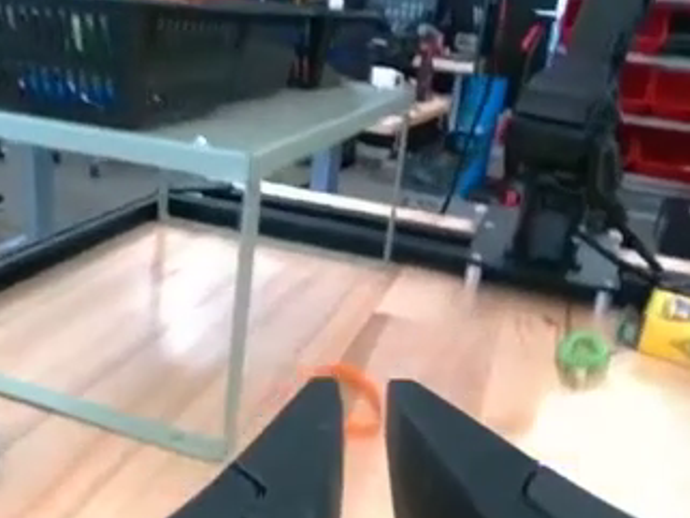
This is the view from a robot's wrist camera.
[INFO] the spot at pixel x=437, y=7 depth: 377.4 centimetres.
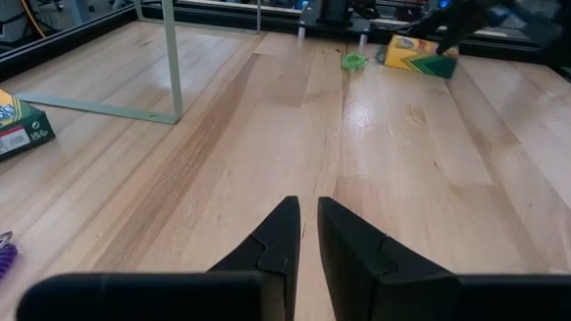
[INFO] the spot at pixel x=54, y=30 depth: 249.7 centimetres.
